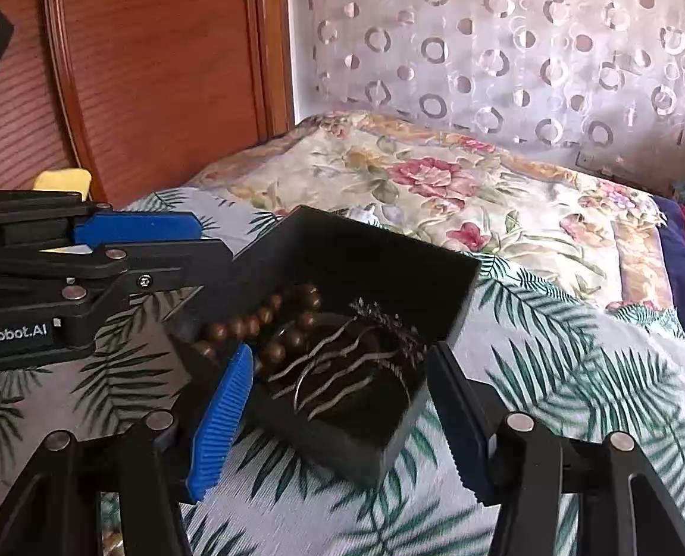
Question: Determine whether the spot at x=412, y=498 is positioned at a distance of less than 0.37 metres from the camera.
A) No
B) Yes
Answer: B) Yes

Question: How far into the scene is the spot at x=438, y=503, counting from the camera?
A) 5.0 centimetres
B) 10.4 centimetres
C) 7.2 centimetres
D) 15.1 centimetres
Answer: D) 15.1 centimetres

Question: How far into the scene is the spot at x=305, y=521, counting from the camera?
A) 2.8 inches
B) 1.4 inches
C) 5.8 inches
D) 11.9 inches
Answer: C) 5.8 inches

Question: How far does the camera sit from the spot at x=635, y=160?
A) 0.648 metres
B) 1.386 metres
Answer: B) 1.386 metres

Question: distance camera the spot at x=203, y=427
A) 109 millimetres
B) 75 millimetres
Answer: B) 75 millimetres

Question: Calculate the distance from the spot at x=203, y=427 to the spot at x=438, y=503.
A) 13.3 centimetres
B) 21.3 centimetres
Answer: A) 13.3 centimetres

